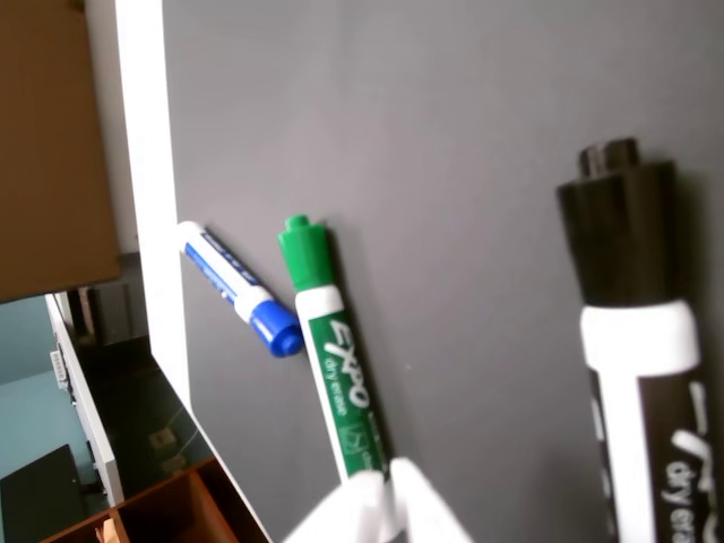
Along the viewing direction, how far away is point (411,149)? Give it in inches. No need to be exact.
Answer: 4 in.
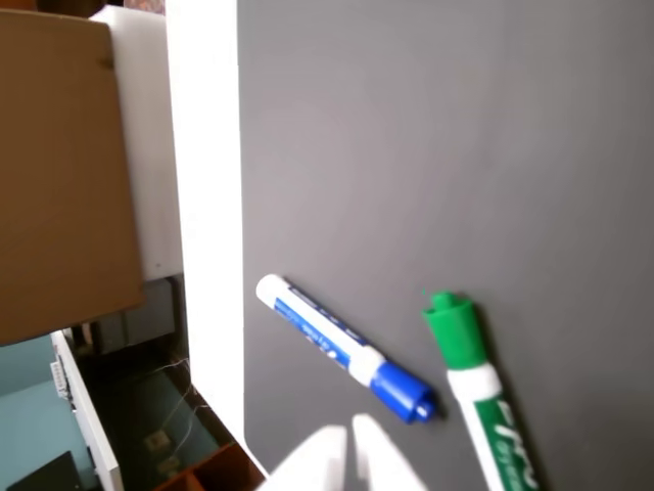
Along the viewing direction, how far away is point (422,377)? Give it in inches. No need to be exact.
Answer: 7 in.
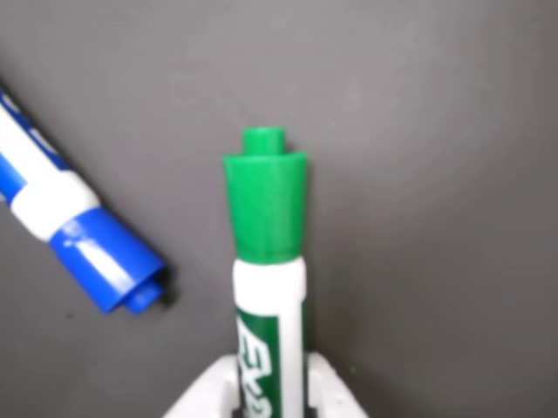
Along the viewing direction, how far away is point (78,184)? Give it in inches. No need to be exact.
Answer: 3 in.
